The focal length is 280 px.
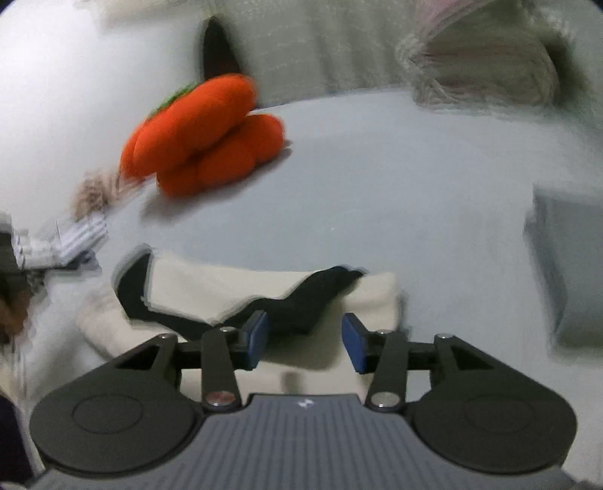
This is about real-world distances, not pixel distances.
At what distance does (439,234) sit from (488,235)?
5.9 cm

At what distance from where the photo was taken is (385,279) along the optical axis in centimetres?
23.3

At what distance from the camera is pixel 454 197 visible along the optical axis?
1.081ft

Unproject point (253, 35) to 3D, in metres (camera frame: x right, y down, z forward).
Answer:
(-0.480, -2.050, 2.039)

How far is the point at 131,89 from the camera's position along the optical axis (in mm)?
1619

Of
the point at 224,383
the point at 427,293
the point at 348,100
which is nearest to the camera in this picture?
the point at 224,383

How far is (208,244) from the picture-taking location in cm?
40.5

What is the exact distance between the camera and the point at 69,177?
131.7 cm

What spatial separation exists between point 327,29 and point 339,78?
1.566ft

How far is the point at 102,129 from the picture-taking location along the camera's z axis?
1.478 meters

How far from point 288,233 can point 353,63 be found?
224.8 cm

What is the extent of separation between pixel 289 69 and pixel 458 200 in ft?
8.081

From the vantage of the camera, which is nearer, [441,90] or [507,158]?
[507,158]

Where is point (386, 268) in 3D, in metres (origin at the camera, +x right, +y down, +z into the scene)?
(0.082, 0.016, 0.270)

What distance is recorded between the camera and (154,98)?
5.996 feet

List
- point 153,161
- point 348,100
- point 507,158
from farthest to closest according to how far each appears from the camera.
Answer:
point 348,100, point 153,161, point 507,158

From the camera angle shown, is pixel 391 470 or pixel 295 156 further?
pixel 295 156

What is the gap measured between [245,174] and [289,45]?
220.4cm

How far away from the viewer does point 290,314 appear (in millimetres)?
191

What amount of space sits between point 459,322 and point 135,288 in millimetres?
343

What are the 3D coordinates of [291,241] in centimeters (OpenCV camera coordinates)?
(-1.5, -1.4, 35.3)

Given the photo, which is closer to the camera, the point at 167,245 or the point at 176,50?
the point at 167,245

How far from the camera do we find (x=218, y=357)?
7.7 cm
